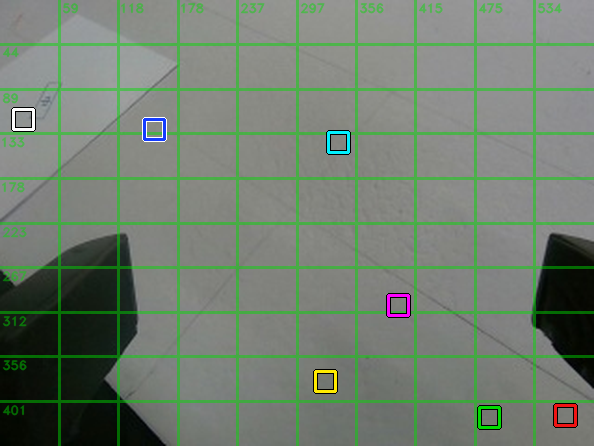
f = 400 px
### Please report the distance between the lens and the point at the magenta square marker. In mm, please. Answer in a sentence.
The distance from the camera to the point at the magenta square marker is 170 millimetres.

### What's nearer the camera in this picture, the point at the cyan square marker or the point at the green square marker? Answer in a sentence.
Of the point at the cyan square marker and the point at the green square marker, nearest the camera position is the point at the green square marker.

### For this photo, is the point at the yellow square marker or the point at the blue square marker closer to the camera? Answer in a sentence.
Looking at the point at the yellow square marker and the point at the blue square marker, the camera sits closer to the point at the yellow square marker.

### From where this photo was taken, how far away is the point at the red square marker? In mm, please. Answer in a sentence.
The distance between the lens and the point at the red square marker is 146 millimetres.

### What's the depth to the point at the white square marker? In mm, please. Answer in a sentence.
Relative to the camera, the point at the white square marker sits at a depth of 240 millimetres.

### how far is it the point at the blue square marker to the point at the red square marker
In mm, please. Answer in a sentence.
The point at the blue square marker and the point at the red square marker are 232 millimetres apart.

